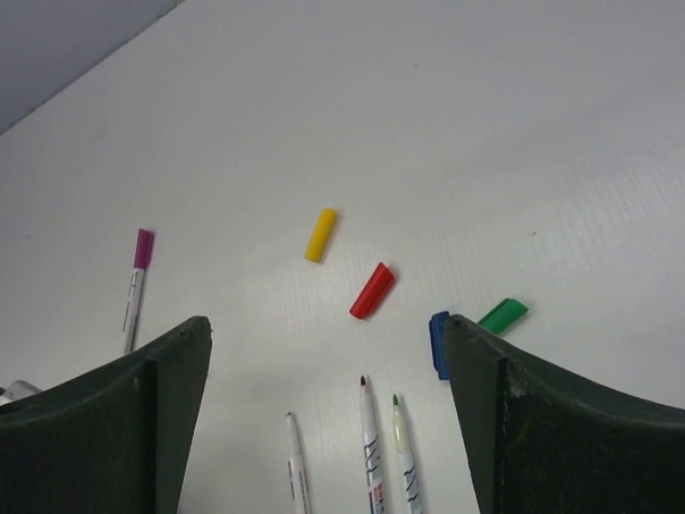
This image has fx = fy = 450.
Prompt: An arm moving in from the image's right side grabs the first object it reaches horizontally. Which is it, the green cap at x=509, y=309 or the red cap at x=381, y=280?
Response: The green cap

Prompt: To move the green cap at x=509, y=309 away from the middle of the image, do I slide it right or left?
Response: Right

